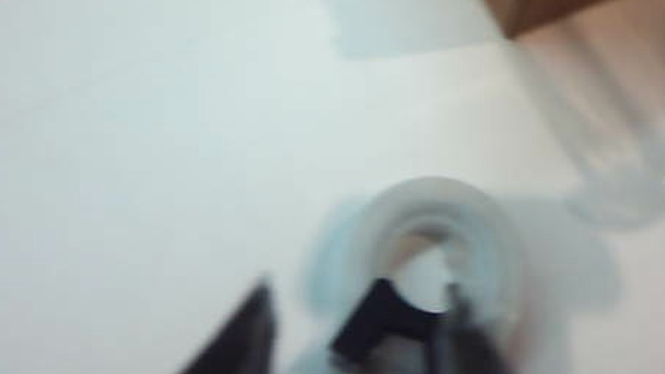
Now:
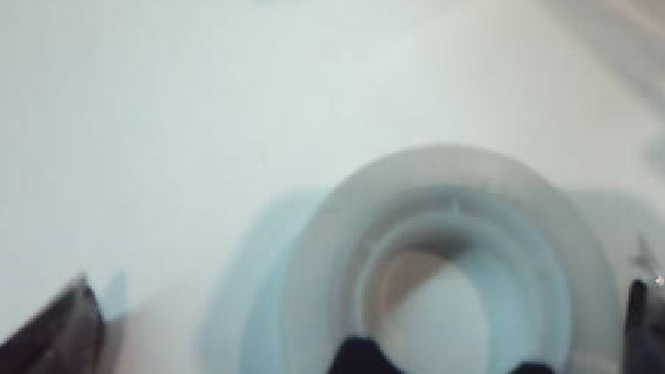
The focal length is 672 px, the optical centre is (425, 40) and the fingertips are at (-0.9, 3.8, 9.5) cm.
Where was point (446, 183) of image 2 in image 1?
[441, 200]
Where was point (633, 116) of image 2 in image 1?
[564, 172]
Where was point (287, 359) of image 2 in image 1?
[343, 285]
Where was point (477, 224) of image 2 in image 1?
[457, 225]
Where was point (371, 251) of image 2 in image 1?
[394, 233]
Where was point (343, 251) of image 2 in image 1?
[379, 230]
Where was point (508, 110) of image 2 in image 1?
[487, 158]
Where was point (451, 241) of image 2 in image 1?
[440, 232]
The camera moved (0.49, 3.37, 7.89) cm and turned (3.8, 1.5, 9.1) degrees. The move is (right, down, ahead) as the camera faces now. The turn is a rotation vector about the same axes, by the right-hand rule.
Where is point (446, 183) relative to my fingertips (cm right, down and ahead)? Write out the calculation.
Same point in image 1: (441, 200)
Lens distortion: small
With the camera's turn undone = (441, 200) rotated by (-3.8, -1.5, -9.1) degrees = (453, 244)
Parallax in y = 244 - 183 = 61 px
Pixels from centre = 244 - 40 = 204 px
Depth = (focal length · move down - pixels from centre · move ahead) / parallax = (672 · 3.37 - 204 · 7.89) / 61 = (2264.64 - 1609.56) / 61 = 655.08 / 61 = 10.7 cm
Right of the camera = (x - centre x) · depth / focal length = (446 - 425) · 10.7 / 672 = 0.3 cm
Down from the camera = (y - centre y) · depth / focal length = (183 - 40) · 10.7 / 672 = 2.3 cm
Offset = (right, down, depth) - fingertips = (0.3, 2.3, 10.7) - (-0.9, 3.8, 9.5) = (1.2, -1.5, 1.2) cm
Would closing now pinch that exact spot? no
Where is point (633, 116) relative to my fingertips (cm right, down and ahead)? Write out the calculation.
Same point in image 1: (564, 172)
Lens distortion: small
With the camera's turn undone = (564, 172) rotated by (-3.8, -1.5, -9.1) degrees = (570, 195)
Parallax in y = 195 - 116 = 79 px
Pixels from centre = 195 - 40 = 155 px
Depth = (focal length · move down - pixels from centre · move ahead) / parallax = (672 · 3.37 - 155 · 7.89) / 79 = (2264.64 - 1222.95) / 79 = 1041.69 / 79 = 13.2 cm
Right of the camera = (x - centre x) · depth / focal length = (633 - 425) · 13.2 / 672 = 4.1 cm
Down from the camera = (y - centre y) · depth / focal length = (116 - 40) · 13.2 / 672 = 1.5 cm
Offset = (right, down, depth) - fingertips = (4.1, 1.5, 13.2) - (-0.9, 3.8, 9.5) = (5.0, -2.3, 3.7) cm
Would closing now pinch that exact spot? no
